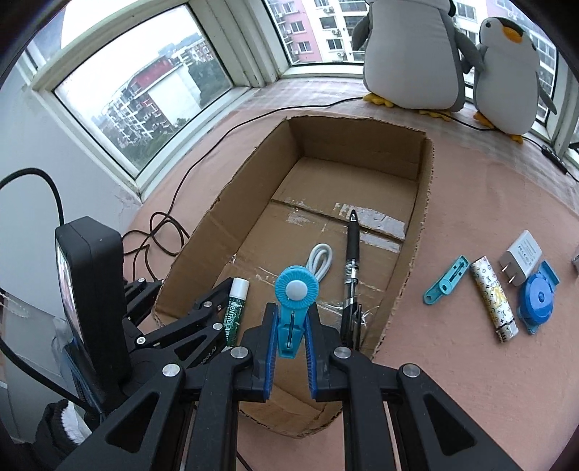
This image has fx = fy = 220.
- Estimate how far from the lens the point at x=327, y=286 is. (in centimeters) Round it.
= 19
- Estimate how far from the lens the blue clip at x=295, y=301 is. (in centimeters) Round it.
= 10
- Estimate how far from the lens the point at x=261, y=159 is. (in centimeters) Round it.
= 23
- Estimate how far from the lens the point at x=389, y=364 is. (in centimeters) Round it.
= 15
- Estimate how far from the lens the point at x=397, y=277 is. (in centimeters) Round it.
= 14
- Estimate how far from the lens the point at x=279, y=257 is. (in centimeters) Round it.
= 22
